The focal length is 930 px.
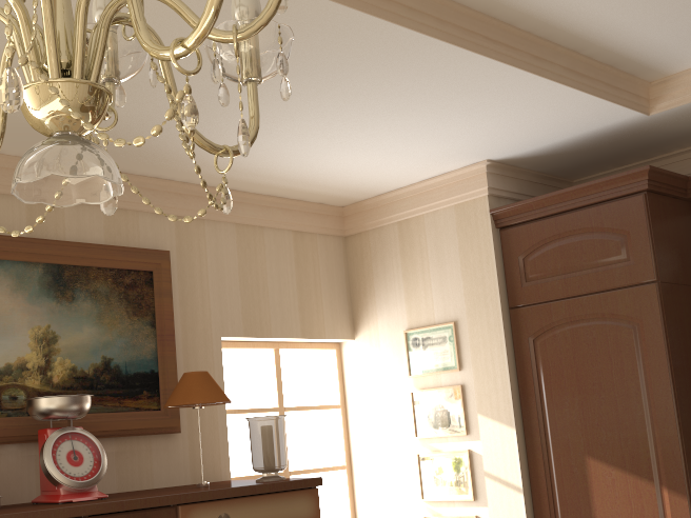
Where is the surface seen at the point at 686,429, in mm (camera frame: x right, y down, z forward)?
(1141, 573, 3221)

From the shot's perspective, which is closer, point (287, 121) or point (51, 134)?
point (51, 134)

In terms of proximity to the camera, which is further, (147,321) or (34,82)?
(147,321)

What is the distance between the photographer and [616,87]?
3.21 meters

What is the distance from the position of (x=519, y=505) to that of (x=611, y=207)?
1153 mm

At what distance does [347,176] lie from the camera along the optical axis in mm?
3750

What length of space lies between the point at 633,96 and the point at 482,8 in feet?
2.99

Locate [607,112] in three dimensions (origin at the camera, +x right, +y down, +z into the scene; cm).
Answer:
(89, -50, 329)

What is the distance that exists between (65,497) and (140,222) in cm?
116

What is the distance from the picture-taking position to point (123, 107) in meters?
2.77

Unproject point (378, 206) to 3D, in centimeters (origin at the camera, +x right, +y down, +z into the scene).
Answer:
(14, -23, 412)

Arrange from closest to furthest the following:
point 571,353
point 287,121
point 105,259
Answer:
point 287,121 → point 105,259 → point 571,353

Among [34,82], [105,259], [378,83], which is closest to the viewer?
[34,82]

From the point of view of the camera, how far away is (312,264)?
13.4ft

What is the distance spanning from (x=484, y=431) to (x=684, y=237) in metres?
1.03

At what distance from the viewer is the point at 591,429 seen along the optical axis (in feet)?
11.2

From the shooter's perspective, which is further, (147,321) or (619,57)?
(147,321)

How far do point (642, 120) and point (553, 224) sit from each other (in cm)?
48

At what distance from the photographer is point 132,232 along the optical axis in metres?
3.43

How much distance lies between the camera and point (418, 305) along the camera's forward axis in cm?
395

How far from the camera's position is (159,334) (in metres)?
3.39

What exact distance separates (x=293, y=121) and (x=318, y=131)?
0.14 meters

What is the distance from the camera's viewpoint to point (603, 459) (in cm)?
337
